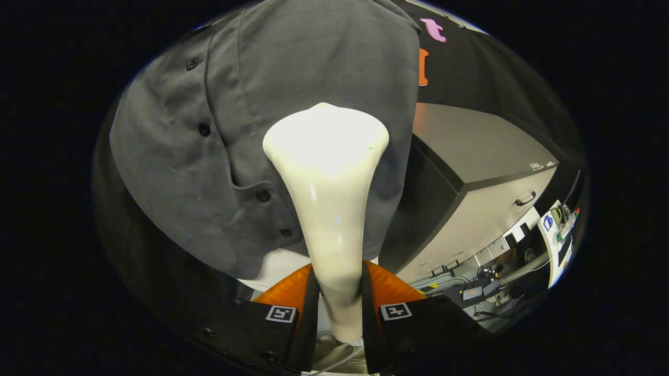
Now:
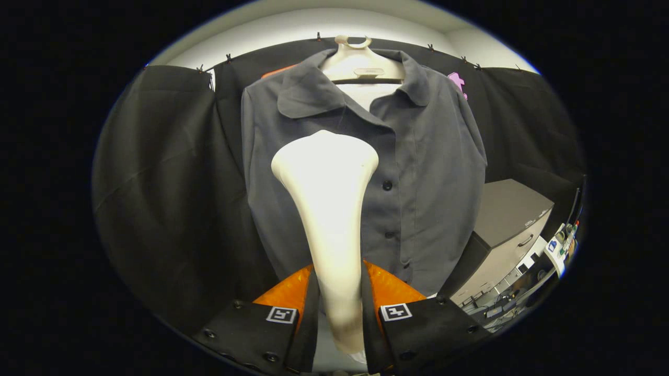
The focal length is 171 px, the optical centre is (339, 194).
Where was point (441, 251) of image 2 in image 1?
hidden
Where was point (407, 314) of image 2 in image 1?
on the gripper
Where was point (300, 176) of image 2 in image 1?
moved
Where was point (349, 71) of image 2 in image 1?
out of view
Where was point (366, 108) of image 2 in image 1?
out of view
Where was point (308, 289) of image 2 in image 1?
on the gripper
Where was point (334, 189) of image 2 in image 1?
moved
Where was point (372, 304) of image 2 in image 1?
on the gripper
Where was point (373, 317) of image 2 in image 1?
on the gripper
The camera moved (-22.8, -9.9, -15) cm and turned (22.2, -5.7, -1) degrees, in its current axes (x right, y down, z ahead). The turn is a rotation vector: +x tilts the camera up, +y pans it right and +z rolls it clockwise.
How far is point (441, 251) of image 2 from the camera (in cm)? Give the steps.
In image 1: hidden, so can't triangulate
Depth ≈ 34.5 cm
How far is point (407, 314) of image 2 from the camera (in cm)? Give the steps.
In image 1: it moves with the camera, so can't triangulate
Depth ≈ 5.7 cm
